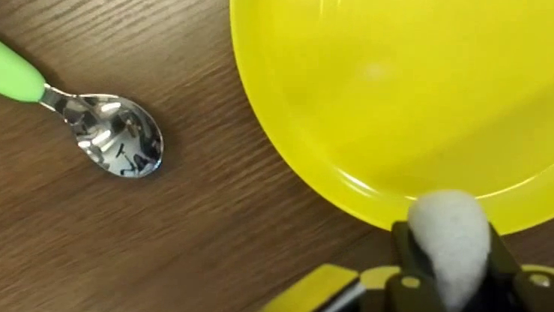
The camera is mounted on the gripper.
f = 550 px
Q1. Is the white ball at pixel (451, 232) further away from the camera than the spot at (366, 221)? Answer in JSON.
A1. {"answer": false}

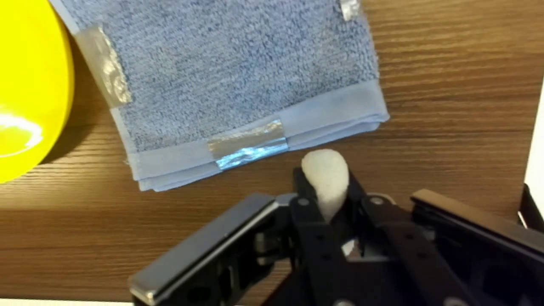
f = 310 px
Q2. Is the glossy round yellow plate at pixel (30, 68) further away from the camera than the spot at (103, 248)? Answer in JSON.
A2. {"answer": false}

